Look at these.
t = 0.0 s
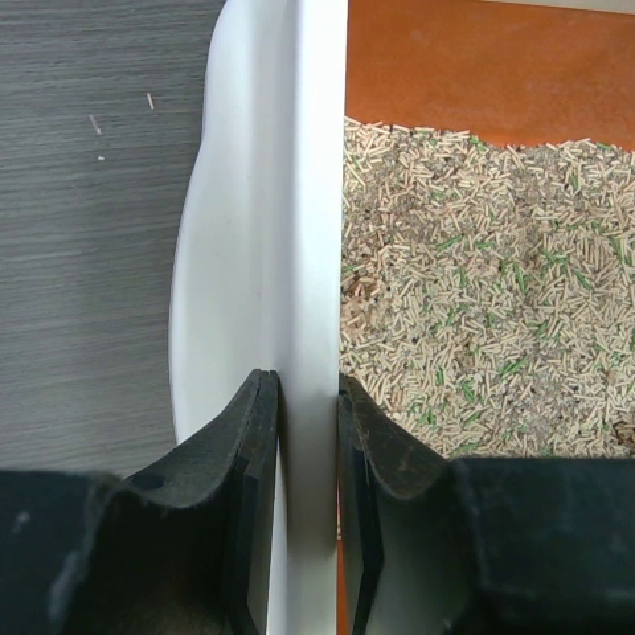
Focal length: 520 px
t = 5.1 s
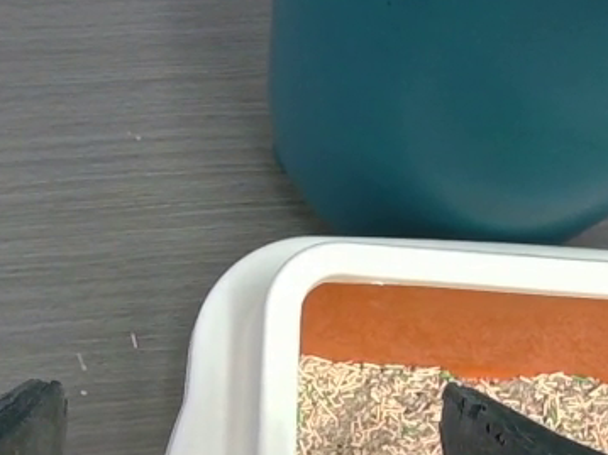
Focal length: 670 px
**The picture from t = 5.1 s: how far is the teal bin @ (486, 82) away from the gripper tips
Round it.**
14 centimetres

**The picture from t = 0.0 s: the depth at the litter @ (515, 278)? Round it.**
29 centimetres

